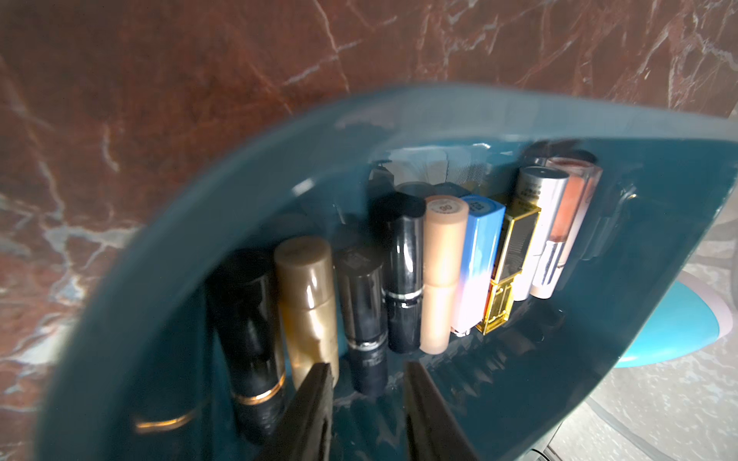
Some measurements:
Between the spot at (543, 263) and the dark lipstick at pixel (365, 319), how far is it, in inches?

4.9 inches.

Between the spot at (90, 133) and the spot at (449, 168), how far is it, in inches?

4.7 inches.

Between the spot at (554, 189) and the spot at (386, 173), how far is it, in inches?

3.7 inches.

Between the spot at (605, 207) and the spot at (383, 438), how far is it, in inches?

7.5 inches.

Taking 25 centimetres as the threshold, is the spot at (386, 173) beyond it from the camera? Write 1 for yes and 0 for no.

0

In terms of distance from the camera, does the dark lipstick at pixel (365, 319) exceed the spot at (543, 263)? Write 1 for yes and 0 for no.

0

